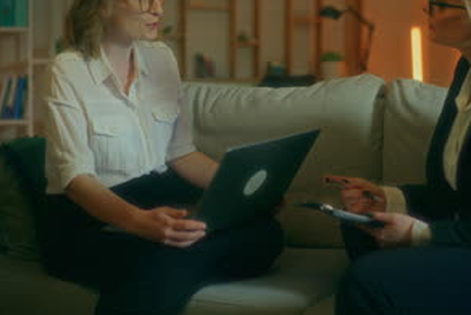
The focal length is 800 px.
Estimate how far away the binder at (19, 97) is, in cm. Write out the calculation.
Endpoints: (23, 75), (17, 119)
Physical size ~ 25.9 cm
Size in pixels = sqrt((23 - 17)**2 + (119 - 75)**2) = 44 px
Distance from the camera = focal length * physical size / size in pixels = 800 * 25.9 / 44 = 470.9 cm
